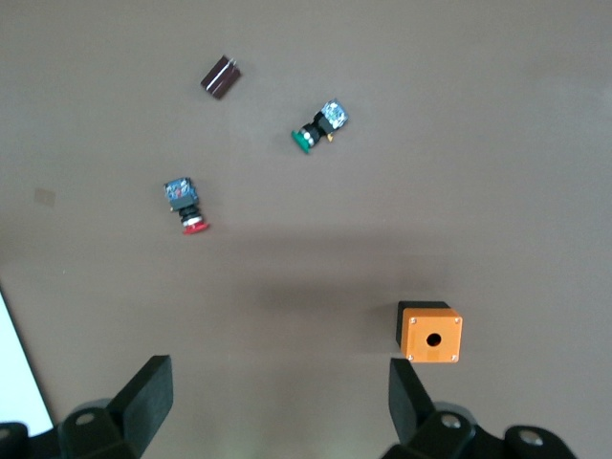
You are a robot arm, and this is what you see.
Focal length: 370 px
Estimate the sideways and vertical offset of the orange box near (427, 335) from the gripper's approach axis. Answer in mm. 186 mm to the right; 132 mm down.
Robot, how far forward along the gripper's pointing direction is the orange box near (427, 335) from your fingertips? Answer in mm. Roughly 353 mm.
